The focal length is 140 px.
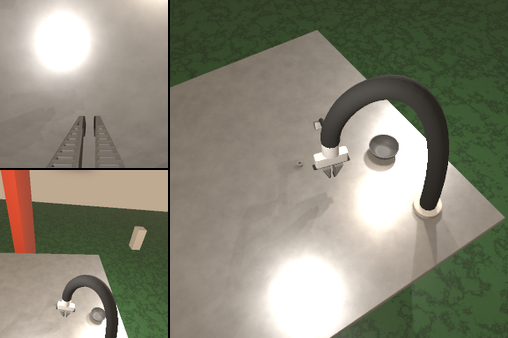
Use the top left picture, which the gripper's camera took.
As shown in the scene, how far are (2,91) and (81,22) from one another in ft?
0.539

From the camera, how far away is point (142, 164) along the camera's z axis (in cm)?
34.7

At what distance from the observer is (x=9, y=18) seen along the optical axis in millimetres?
152

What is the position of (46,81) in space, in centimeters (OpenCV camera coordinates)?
(-5.4, -0.3, 20.2)

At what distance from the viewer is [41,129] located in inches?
11.00

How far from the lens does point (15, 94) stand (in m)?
0.223

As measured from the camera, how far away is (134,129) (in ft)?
0.844

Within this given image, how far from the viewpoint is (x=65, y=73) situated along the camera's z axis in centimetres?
18.9

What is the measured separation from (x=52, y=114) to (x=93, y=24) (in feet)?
0.558

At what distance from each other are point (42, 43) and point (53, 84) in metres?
0.062

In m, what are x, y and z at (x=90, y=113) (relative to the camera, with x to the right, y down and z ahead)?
(0.012, 0.051, 0.237)

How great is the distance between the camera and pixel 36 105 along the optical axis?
9.28 inches

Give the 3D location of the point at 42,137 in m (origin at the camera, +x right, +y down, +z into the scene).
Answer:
(-0.089, 0.116, 0.299)

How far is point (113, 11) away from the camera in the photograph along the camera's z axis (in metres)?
0.137

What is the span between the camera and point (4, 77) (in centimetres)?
20.3
